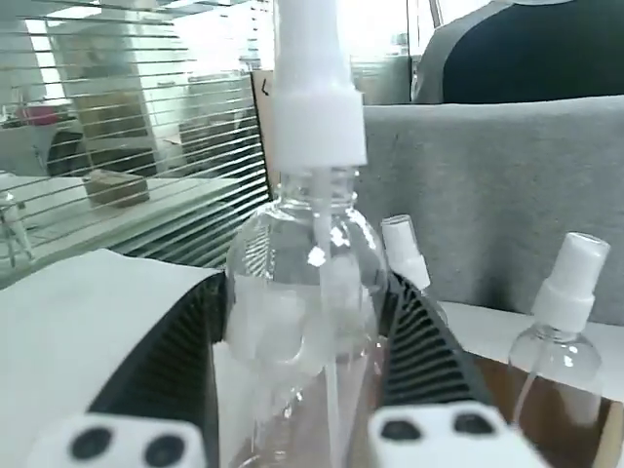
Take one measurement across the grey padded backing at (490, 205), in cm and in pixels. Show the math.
True span ≈ 18.0 cm
Endpoints: (490, 105), (490, 306)
Apparent span = 306 − 105 = 201 px
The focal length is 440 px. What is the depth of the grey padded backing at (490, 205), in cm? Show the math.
Depth = focal length × true span ÷ apparent span = 440 × 18.0 ÷ 201 = 39.4 cm
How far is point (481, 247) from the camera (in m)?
0.39
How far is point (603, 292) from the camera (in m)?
0.36
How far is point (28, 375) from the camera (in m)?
0.43
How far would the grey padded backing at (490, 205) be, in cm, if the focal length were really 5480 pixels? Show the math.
Depth = focal length × true span ÷ apparent span = 5480 × 18.0 ÷ 201 = 490.7 cm
